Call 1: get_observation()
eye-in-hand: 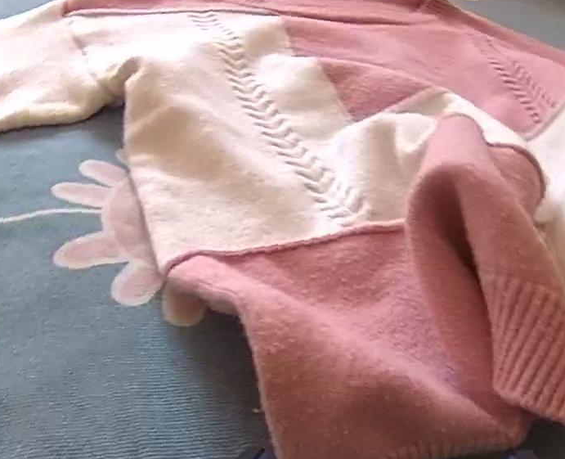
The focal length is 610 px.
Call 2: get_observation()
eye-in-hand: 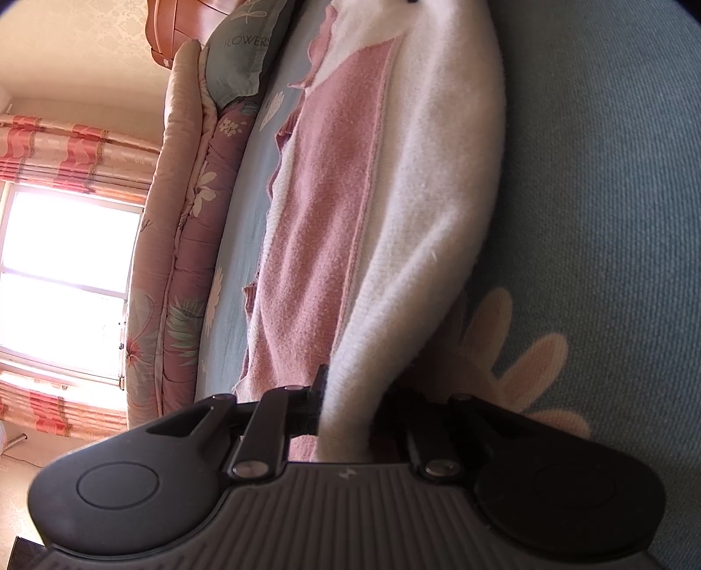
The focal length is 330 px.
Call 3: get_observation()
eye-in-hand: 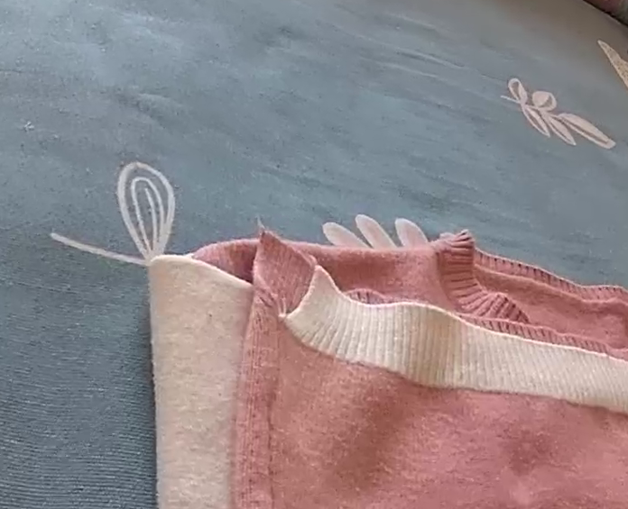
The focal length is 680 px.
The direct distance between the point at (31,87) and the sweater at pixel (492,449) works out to 28 centimetres.
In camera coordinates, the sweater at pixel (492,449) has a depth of 26 centimetres.
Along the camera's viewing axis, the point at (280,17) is 46 centimetres out.
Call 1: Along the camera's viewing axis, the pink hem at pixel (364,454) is 19 centimetres out.
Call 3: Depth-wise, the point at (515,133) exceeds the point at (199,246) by 20 centimetres.
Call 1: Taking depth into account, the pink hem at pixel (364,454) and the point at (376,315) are 6 centimetres apart.
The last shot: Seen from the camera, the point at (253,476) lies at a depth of 21 centimetres.
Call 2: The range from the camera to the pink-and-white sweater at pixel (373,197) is 15 centimetres.
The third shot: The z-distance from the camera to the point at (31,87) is 32 centimetres.
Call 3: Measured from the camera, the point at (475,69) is 54 centimetres away.
